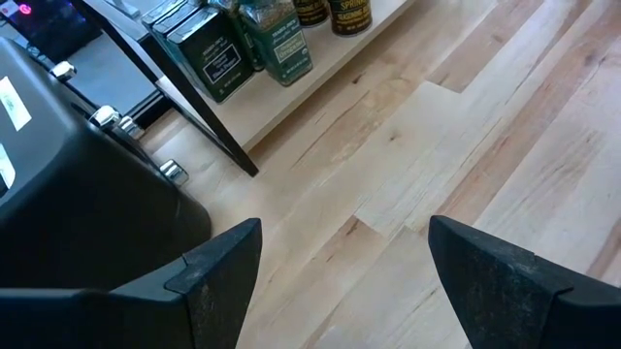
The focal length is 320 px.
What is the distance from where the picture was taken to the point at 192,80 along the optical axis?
0.354 metres

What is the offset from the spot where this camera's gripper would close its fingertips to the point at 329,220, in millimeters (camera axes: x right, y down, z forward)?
(6, 23, 191)

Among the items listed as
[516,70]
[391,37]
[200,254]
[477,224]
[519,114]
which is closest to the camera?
[200,254]

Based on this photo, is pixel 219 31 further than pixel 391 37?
No

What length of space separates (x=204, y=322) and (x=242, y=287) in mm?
22

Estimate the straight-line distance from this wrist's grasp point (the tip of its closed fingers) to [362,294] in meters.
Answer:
0.171

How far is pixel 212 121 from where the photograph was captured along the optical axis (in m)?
0.273

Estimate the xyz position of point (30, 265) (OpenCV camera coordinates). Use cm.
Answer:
(-17.4, 5.4, 19.1)

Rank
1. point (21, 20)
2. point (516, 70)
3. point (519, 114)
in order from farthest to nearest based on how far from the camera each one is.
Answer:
1. point (21, 20)
2. point (516, 70)
3. point (519, 114)

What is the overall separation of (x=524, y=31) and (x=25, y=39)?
3057 millimetres

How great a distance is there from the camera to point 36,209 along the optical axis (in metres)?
0.181

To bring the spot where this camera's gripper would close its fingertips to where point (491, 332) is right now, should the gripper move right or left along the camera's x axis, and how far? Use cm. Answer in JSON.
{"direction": "right", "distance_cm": 3.2}

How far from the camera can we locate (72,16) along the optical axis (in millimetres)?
2326

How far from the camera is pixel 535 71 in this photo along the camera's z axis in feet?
1.086

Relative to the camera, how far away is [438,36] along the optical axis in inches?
15.59

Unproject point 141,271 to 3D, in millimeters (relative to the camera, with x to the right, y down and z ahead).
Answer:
(-144, 80, 262)

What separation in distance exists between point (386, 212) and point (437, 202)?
46mm

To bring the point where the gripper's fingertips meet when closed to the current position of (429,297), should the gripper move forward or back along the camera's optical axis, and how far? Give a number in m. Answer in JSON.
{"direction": "forward", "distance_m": 0.135}

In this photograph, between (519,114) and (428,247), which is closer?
(428,247)

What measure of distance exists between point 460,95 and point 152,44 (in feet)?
0.975

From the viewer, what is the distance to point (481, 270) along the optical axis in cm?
7.7

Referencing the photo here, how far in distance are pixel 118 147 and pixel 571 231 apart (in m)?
0.350

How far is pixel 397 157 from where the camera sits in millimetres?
318

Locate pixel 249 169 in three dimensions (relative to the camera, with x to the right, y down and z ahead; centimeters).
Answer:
(-6.8, -0.8, 34.1)

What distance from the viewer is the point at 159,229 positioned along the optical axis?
0.258 m

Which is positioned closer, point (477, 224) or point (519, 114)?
point (477, 224)

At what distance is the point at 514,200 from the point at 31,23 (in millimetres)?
3101
